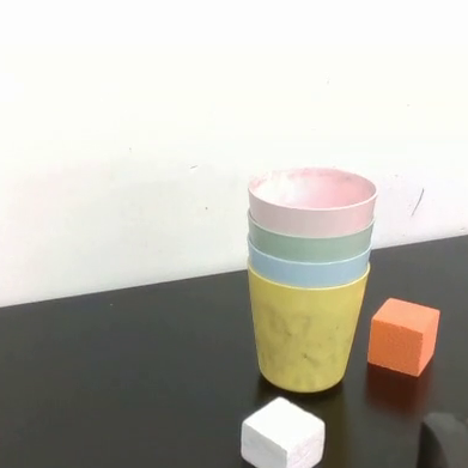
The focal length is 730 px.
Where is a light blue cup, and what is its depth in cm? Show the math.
Pixel: (304, 274)
Edge pixels: (249, 260), (365, 270)
Apparent size = sqrt((365 - 249)**2 + (270 - 260)**2) = 116 px
Actual size ~ 7.4 cm
Depth = focal length * actual size / apparent size = 730 * 7.4 / 116 = 46.6 cm
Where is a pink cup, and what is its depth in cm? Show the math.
Pixel: (285, 211)
Edge pixels: (249, 203), (375, 203)
Apparent size = 375 - 249 = 126 px
Actual size ~ 7.7 cm
Depth = focal length * actual size / apparent size = 730 * 7.7 / 126 = 44.6 cm
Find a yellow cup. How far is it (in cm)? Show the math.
Pixel: (304, 324)
Edge pixels: (254, 328), (355, 329)
Apparent size = sqrt((355 - 254)**2 + (329 - 328)**2) = 101 px
Actual size ~ 6.8 cm
Depth = focal length * actual size / apparent size = 730 * 6.8 / 101 = 49.1 cm
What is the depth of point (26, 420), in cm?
48.4
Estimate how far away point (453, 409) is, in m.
0.50
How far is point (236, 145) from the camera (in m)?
0.66
